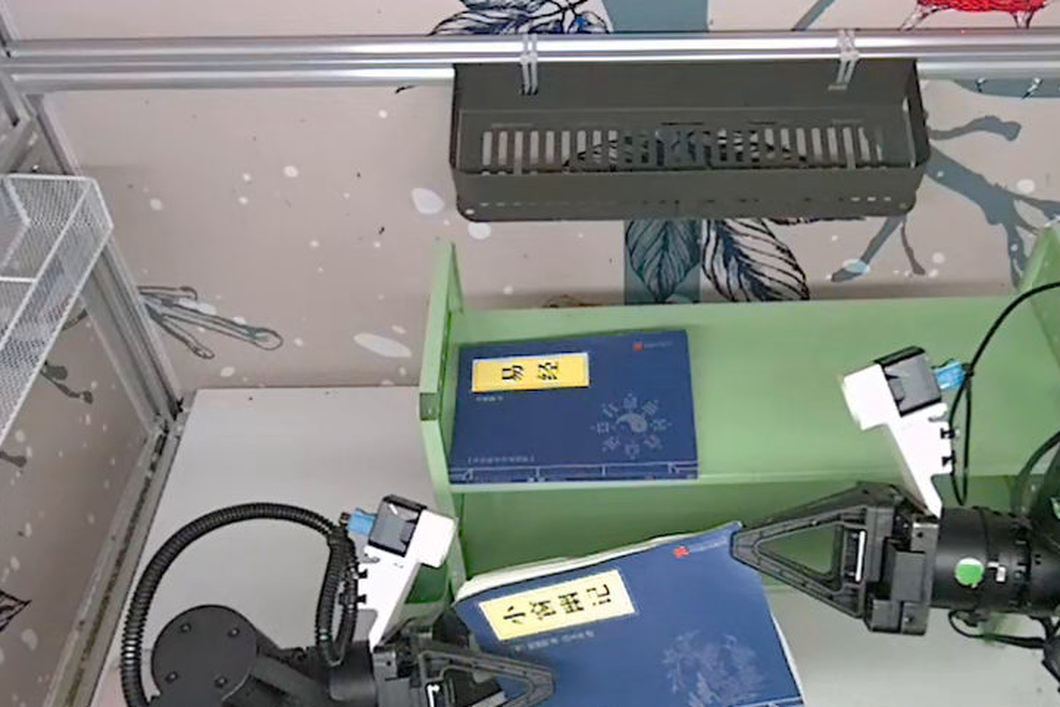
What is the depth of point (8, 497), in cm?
98.0
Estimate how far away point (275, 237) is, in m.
1.109
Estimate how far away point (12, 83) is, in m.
0.935
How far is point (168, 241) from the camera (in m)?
1.110
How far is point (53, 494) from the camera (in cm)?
107.5
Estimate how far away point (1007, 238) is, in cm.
111.2
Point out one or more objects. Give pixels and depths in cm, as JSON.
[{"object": "dark hanging perforated basket", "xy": [587, 138], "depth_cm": 107.7}]
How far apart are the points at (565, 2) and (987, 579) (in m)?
0.649
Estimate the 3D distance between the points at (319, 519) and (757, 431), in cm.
33.6
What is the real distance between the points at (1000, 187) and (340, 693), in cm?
82.5
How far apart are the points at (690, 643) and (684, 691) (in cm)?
3.6
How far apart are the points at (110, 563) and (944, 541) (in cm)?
92.4
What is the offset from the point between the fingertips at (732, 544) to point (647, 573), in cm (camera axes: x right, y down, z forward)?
-4.7, 1.8, 2.0
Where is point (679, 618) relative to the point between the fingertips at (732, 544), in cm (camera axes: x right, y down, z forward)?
-2.9, 4.4, 1.8
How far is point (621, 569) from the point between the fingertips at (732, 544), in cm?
6.7
